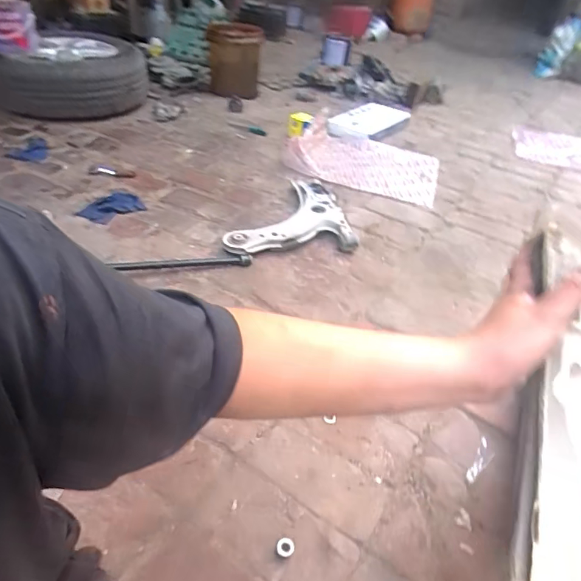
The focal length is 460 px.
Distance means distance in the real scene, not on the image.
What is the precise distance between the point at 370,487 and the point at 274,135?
1.461m

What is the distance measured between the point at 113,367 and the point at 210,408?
0.111 metres

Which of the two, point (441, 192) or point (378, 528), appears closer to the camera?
point (378, 528)

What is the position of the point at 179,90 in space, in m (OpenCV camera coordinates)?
(-0.486, -0.866, 2.093)

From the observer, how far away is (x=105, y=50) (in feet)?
5.766

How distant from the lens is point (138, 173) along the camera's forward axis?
4.824 ft

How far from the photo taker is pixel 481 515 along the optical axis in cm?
70.5

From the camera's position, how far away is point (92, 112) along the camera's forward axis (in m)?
1.745

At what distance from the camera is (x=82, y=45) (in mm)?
1768

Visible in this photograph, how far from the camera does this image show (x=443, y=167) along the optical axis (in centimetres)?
178.1

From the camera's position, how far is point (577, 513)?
38.2 cm

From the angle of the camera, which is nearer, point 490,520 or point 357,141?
point 490,520

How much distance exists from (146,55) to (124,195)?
49.50 inches

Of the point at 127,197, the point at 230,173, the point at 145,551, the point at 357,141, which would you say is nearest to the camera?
the point at 145,551

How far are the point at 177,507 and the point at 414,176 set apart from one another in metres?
1.338

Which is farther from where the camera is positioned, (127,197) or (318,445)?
(127,197)

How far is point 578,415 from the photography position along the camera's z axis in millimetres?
430

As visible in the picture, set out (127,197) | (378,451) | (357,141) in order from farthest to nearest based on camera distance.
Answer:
(357,141) > (127,197) > (378,451)

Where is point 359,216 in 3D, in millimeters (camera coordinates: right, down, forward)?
(207, -219, 1422)

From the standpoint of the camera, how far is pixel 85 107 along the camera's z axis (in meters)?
1.740

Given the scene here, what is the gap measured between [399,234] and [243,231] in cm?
46.3

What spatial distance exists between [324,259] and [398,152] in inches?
29.16

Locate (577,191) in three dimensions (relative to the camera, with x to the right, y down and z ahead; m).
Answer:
(0.962, -0.325, 1.607)
